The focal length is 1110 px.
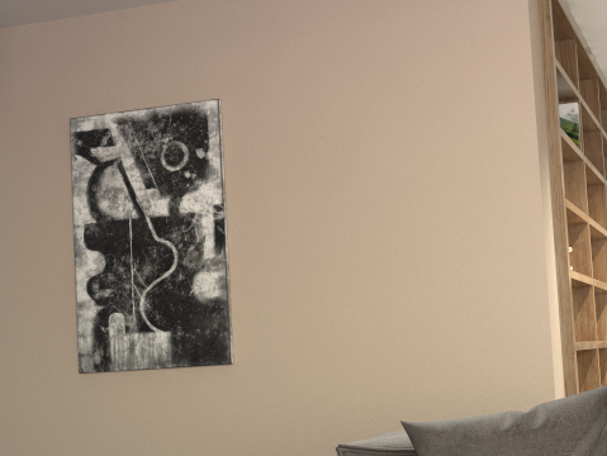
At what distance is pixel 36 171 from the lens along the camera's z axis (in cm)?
535

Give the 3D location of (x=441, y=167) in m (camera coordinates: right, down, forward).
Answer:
(0.57, -0.25, 4.61)

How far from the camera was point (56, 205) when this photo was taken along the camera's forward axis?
17.4 ft

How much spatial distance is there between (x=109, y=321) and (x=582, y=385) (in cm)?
233

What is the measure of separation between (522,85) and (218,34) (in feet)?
4.61

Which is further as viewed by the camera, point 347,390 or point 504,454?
point 347,390

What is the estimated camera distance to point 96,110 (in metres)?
5.26

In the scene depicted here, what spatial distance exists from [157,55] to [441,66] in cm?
133

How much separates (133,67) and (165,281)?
996 millimetres

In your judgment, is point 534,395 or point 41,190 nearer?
point 534,395

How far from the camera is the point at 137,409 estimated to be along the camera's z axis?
16.5 ft

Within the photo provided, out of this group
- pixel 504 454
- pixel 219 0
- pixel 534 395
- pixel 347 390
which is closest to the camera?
pixel 504 454

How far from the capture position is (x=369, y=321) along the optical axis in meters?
4.66

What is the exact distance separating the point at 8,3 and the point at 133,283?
4.43 feet

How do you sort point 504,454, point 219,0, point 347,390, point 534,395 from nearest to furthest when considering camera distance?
point 504,454
point 534,395
point 347,390
point 219,0

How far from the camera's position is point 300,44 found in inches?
193

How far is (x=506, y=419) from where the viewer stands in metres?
1.96

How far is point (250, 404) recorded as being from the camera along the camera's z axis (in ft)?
15.9

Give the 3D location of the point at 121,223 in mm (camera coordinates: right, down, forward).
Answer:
(-809, -17, 5124)

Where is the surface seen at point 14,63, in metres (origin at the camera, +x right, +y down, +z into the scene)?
(-1.34, -0.77, 5.45)

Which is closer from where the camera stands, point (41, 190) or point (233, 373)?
point (233, 373)

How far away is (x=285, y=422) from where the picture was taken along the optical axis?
15.6ft

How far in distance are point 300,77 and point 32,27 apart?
1.39 m
